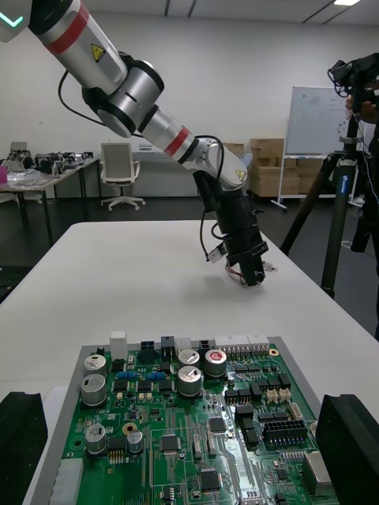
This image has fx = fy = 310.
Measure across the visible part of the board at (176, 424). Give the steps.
Physical size ≈ 16.6 cm
Edges: (70, 424), (313, 424)
Size in pixels = 313 - 70 = 243 px
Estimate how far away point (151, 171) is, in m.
5.270
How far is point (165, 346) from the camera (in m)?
0.268
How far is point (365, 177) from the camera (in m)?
0.963
